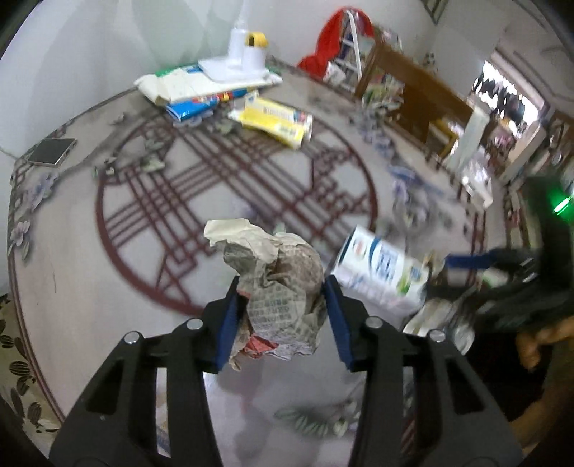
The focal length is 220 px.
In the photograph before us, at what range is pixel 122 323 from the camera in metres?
0.159

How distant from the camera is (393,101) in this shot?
4.154 ft

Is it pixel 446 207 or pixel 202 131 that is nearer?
pixel 202 131

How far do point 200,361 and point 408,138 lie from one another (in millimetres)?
612

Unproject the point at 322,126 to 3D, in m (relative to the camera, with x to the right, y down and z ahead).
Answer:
(0.073, -0.196, 0.403)

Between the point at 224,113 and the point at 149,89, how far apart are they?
0.168m

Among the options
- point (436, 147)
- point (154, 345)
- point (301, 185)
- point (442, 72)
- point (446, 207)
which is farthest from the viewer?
point (442, 72)

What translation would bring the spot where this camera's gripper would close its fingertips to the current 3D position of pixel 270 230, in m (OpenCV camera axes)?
(-0.017, -0.030, 0.123)

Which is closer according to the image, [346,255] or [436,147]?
[346,255]

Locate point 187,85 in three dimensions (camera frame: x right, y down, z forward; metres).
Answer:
(-0.206, -0.292, 0.361)

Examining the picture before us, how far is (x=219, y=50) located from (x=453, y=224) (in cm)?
78.7

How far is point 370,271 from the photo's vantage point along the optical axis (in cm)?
20.6

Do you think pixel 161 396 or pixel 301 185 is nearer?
pixel 161 396

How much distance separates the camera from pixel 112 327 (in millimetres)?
153

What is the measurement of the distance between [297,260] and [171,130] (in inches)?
13.33

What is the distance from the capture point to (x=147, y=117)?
326 millimetres

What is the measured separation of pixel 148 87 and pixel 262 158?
29.1 cm

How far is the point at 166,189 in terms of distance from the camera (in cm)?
25.3

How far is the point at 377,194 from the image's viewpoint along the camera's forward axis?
0.327 m

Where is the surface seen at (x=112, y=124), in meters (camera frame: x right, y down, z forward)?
(-0.344, -0.202, 0.304)

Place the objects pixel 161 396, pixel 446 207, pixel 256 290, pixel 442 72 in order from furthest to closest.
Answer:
pixel 442 72
pixel 446 207
pixel 161 396
pixel 256 290

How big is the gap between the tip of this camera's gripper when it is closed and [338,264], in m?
0.099

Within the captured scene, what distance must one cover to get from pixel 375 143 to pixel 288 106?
0.198 meters

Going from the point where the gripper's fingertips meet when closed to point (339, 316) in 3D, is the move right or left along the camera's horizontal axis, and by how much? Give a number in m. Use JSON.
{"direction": "right", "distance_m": 0.023}

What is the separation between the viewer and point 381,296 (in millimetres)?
211

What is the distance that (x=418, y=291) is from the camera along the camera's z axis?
0.666ft

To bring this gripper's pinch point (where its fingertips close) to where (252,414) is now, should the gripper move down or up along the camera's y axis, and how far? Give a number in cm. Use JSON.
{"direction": "down", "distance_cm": 13.7}
